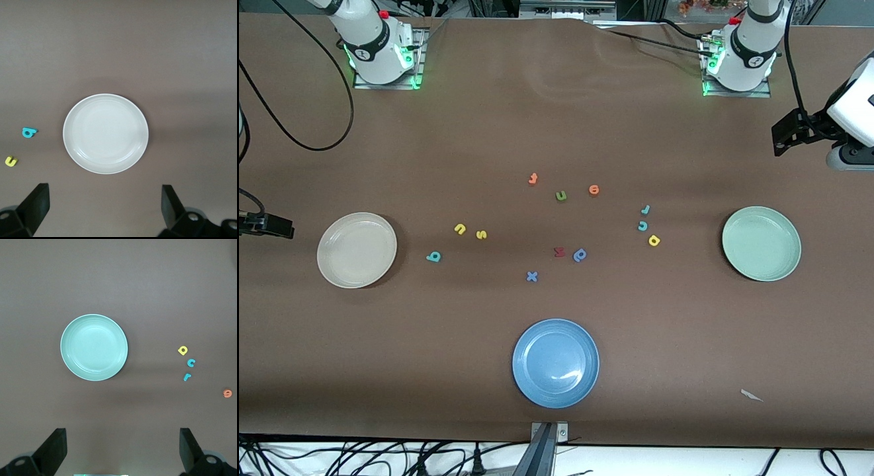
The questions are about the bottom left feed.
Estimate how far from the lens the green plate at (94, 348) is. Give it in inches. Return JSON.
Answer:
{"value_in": 22.9}
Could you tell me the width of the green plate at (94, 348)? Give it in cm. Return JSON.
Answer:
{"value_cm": 19.9}
